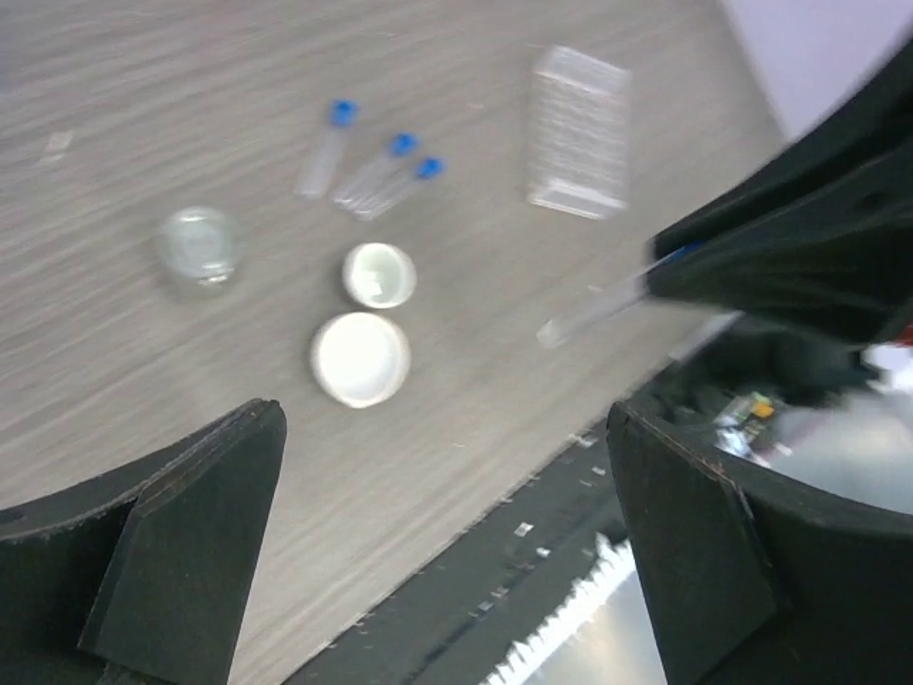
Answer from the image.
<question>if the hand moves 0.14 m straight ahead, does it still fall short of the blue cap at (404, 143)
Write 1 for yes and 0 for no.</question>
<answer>1</answer>
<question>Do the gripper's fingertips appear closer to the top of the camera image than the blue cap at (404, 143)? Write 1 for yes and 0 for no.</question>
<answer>0.</answer>
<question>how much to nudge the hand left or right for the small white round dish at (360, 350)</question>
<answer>Approximately 0.065 m left.</answer>
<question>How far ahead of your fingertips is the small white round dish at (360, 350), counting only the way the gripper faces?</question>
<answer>Around 0.174 m to go.</answer>
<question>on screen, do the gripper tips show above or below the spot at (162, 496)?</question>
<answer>The gripper tips appear above the spot at (162, 496) in the image.</answer>
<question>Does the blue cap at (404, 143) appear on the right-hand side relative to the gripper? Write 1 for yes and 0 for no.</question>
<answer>0</answer>
